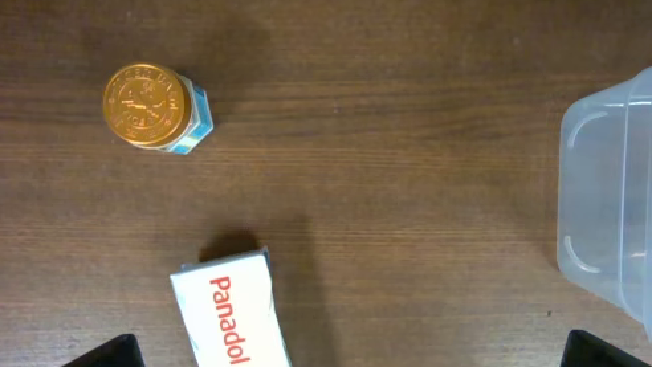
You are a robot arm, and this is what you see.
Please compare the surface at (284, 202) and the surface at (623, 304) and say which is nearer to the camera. the surface at (623, 304)
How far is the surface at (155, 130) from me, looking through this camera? 8.2 inches
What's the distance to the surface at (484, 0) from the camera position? 10.1 inches
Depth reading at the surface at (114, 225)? 10.3 inches
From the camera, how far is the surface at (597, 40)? 10.1 inches
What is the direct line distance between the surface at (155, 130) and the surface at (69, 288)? 4.9 inches
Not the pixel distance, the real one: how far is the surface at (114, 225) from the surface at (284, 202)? 4.0 inches
